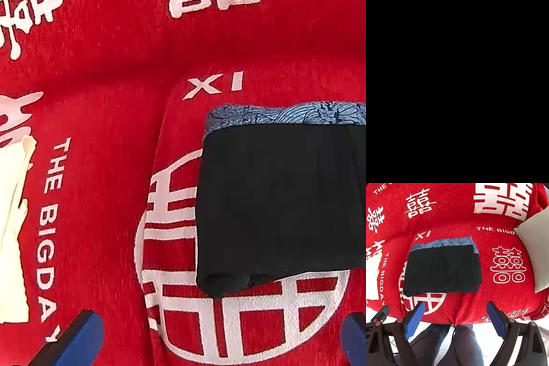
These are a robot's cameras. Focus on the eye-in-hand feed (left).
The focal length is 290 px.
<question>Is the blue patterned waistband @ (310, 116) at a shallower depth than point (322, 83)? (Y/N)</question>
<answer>Y</answer>
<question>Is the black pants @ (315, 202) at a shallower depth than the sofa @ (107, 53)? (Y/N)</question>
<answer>Y</answer>
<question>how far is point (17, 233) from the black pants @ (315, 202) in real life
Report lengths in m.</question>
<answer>roughly 0.424 m</answer>
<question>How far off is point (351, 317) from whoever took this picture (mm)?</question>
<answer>roughly 86 mm</answer>
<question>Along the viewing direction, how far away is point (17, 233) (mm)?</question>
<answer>roughly 398 mm</answer>
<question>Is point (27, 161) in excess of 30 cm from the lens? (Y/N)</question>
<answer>Y</answer>
